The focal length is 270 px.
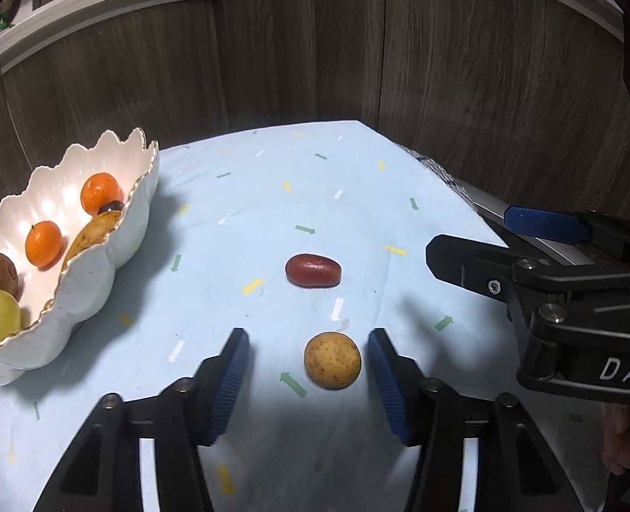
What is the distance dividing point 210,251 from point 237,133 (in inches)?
8.84

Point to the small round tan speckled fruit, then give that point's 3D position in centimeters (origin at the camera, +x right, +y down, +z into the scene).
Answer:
(332,360), at (0.8, 4.5, 11.1)

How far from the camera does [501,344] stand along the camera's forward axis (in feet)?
0.417

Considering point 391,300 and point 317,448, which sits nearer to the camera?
point 317,448

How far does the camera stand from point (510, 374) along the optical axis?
0.374 feet

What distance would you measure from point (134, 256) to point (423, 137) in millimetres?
377

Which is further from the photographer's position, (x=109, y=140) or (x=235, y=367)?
(x=109, y=140)

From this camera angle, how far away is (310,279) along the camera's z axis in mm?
157

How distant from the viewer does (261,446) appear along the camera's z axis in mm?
100

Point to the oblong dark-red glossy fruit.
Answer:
(313, 270)

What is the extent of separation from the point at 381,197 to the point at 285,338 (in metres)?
0.145

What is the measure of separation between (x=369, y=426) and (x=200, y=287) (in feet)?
0.429

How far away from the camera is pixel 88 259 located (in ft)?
0.323

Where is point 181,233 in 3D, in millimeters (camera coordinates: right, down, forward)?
(-108, -19, 198)

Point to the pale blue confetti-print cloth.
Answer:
[267, 195]

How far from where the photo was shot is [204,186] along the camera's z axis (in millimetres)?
244

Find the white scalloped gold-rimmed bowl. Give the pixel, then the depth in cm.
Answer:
(88,274), 10.1 cm

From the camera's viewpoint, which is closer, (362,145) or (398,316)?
(398,316)

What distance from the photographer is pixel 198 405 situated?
0.226 ft

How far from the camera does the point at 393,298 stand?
0.508ft

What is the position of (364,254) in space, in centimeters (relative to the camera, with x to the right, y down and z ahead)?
(3.3, -0.1, 18.0)
